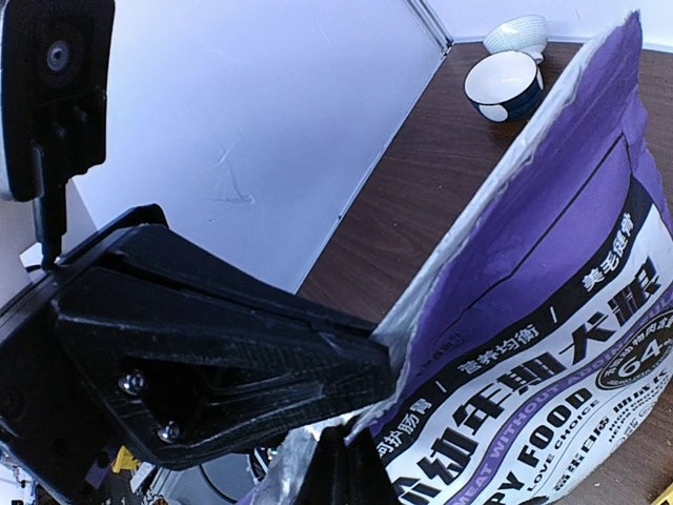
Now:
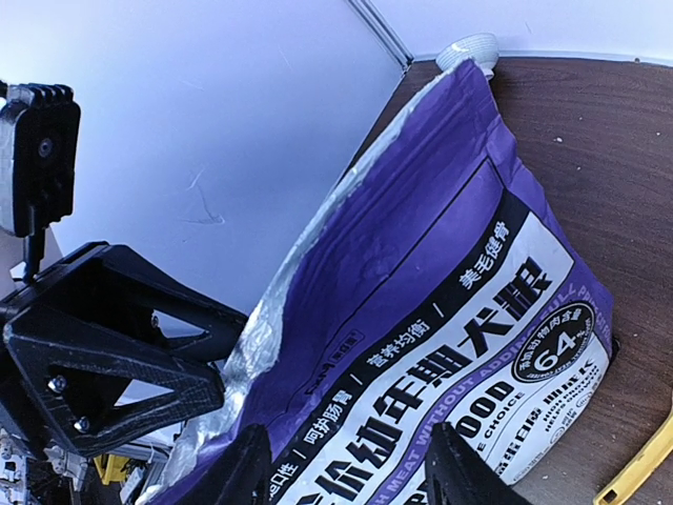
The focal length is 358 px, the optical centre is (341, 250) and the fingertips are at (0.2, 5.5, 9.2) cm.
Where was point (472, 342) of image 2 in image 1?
[574, 349]
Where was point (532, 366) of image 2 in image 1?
[616, 373]
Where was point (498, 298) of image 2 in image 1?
[613, 301]
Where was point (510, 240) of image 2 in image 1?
[634, 235]
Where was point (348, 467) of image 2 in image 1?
[416, 484]
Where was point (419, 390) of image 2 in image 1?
[502, 398]
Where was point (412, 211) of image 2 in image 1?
[545, 195]
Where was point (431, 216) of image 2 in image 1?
[562, 202]
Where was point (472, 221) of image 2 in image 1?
[604, 211]
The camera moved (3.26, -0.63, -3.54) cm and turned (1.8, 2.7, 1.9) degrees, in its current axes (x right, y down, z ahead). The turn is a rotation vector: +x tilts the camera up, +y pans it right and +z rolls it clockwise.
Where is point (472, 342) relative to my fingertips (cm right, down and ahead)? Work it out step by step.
Match in image 1: (574, 349)
Lens distortion: too large to triangulate
Depth by eye ≈ 16.2 cm
Right of the camera ≈ 6.4 cm
Down from the camera ≈ 4.5 cm
Offset = (right, down, depth) − fingertips = (6.4, 4.5, 16.2) − (0.2, 5.5, 9.2) = (6.2, -1.0, 7.0) cm
Is that point where the fingertips would close? no
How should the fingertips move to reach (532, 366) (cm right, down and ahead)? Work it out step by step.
Match in image 1: (616, 373)
Lens distortion: too large to triangulate
Depth by eye ≈ 18.3 cm
Right of the camera ≈ 11.3 cm
Down from the camera ≈ 6.9 cm
Offset = (right, down, depth) − fingertips = (11.3, 6.9, 18.3) − (0.2, 5.5, 9.2) = (11.1, 1.4, 9.1) cm
Is that point where the fingertips would close? no
